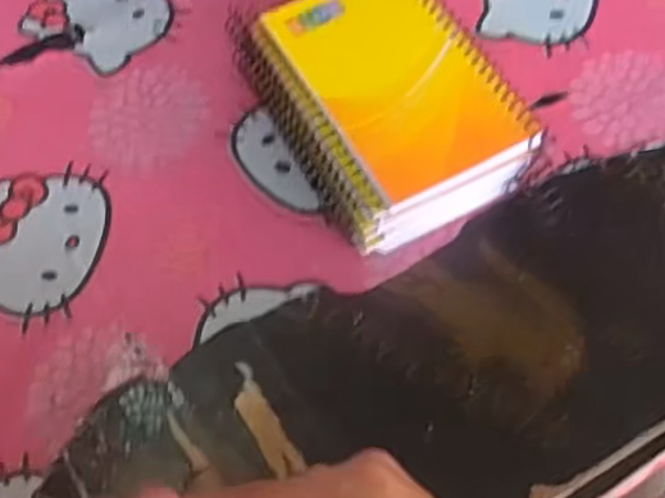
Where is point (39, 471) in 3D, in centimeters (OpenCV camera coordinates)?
(-13.3, 10.1, 39.2)

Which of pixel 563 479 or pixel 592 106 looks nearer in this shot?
pixel 563 479

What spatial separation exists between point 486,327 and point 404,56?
0.138m

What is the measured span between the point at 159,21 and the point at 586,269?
0.281m

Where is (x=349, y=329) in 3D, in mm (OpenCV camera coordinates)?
(8, 39, 427)

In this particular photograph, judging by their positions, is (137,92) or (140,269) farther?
(137,92)

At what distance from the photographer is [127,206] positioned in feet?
1.510

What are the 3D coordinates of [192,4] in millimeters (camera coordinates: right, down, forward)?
(-83, -145, 527)

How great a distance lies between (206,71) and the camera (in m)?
0.501

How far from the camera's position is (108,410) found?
15.93 inches

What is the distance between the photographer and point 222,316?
428 mm

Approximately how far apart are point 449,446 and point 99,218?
211 mm

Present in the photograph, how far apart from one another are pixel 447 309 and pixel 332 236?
2.70 inches

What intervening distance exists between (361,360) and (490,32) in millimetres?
216

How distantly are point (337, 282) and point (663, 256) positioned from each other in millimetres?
160

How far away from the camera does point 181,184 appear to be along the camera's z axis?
18.38 inches

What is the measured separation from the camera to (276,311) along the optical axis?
1.410ft

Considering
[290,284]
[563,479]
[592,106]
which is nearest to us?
[563,479]

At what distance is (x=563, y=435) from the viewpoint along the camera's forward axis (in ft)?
1.303

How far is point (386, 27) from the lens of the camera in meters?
0.446

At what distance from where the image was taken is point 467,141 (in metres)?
0.415

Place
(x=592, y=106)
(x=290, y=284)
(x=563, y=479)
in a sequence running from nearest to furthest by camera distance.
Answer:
(x=563, y=479) < (x=290, y=284) < (x=592, y=106)

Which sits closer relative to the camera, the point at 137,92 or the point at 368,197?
the point at 368,197
